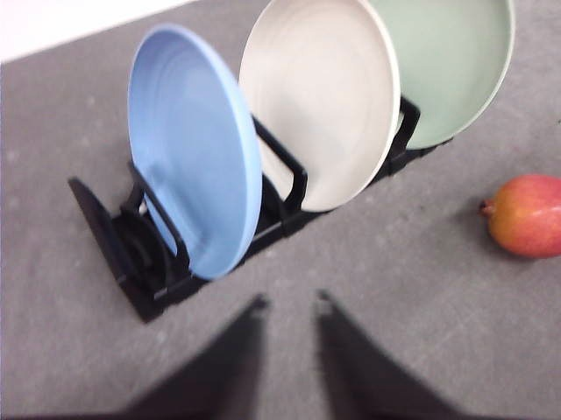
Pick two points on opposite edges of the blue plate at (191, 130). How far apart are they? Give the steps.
Real size ≈ 19.2 cm
Opposite edges: (145, 36), (245, 252)
Size in the image = sqrt((245 - 145)^2 + (252 - 36)^2) = 238 px
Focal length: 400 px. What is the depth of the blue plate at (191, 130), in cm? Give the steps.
Depth = focal length * real size / size in the image = 400 * 19.2 / 238 = 32.3 cm
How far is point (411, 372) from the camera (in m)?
0.333
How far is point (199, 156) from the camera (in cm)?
35.7
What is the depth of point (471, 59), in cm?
41.1
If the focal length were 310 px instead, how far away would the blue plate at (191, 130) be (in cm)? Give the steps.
Depth = focal length * real size / size in the image = 310 * 19.2 / 238 = 25.0 cm
